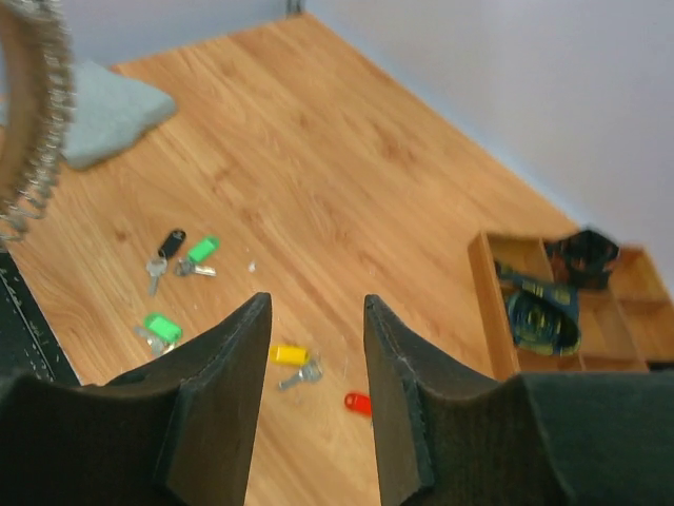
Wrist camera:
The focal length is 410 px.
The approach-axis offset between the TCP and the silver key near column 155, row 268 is 0.23 m.
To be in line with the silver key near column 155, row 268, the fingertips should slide 0.22 m to the left.
